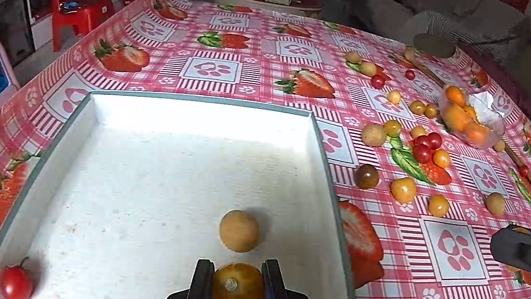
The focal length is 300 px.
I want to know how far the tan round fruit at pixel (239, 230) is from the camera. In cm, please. 17.5 cm from the camera.
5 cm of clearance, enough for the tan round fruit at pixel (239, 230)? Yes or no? yes
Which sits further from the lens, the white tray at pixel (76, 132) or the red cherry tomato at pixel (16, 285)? The farther one is the white tray.
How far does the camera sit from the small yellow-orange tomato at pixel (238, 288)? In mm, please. The camera is 113 mm from the small yellow-orange tomato at pixel (238, 288).
